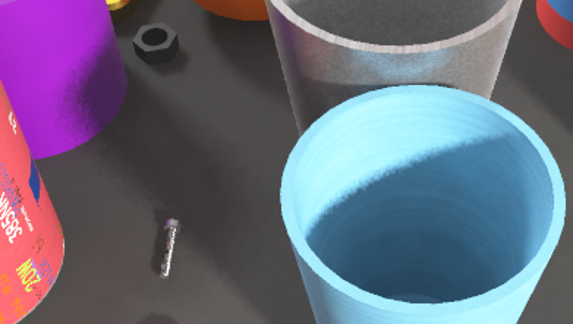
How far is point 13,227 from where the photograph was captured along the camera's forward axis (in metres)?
0.310

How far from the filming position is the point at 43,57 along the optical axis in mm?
349

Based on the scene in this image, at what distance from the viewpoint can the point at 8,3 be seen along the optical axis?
326 mm

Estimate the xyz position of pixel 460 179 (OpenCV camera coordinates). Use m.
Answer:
(0.053, 0.005, 0.285)

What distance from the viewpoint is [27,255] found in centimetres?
32.2

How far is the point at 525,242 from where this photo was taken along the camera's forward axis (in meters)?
0.266

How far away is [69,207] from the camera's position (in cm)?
36.9

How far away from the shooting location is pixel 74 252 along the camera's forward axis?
0.356 meters

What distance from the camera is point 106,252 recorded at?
355 mm

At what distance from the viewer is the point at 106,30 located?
0.373m
